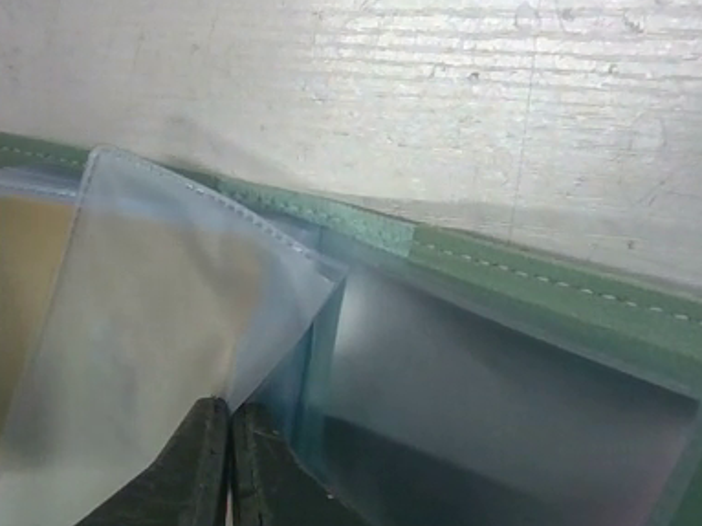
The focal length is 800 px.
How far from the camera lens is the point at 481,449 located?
0.436ft

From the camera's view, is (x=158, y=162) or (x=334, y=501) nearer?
(x=334, y=501)

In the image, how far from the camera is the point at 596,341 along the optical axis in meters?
0.125

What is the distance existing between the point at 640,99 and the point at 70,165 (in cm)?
11.0

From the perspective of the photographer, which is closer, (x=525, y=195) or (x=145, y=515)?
(x=145, y=515)

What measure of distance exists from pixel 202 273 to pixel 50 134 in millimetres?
52

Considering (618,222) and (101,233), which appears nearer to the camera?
(618,222)

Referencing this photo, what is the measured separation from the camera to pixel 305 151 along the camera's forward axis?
0.144 meters

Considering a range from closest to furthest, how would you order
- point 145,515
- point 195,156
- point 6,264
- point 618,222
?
1. point 145,515
2. point 618,222
3. point 195,156
4. point 6,264

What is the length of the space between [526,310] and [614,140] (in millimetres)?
28

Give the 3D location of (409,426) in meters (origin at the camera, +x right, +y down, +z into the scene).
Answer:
(0.010, 0.028, 0.137)

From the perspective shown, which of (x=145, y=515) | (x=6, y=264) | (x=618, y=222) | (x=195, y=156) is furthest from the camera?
(x=6, y=264)

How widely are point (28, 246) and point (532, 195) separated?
0.107 m

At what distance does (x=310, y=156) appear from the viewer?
5.64 inches

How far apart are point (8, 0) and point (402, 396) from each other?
0.389ft

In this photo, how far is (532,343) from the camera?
129 mm

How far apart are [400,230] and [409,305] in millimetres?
13

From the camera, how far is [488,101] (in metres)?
0.130

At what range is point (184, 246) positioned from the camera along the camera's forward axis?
0.484ft

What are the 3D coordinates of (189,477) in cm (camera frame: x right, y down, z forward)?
(-2.1, 2.7, 9.9)

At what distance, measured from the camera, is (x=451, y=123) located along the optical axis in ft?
0.436

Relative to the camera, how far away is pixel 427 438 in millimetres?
136

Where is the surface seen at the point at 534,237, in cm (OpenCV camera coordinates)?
(2.8, -0.4, 13.0)
